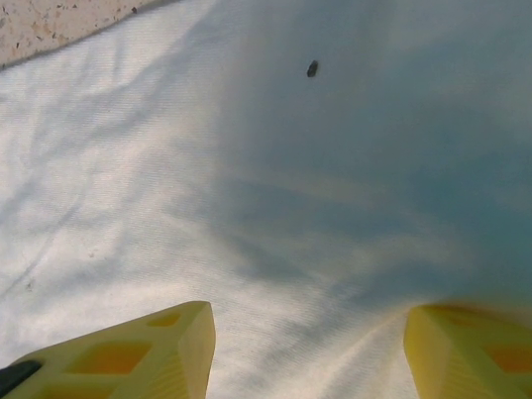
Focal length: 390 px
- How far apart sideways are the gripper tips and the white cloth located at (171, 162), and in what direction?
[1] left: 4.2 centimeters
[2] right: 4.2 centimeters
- 1
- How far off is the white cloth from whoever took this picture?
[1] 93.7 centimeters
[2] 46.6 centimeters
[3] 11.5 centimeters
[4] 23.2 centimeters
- 3
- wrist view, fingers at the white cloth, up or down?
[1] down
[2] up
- 2
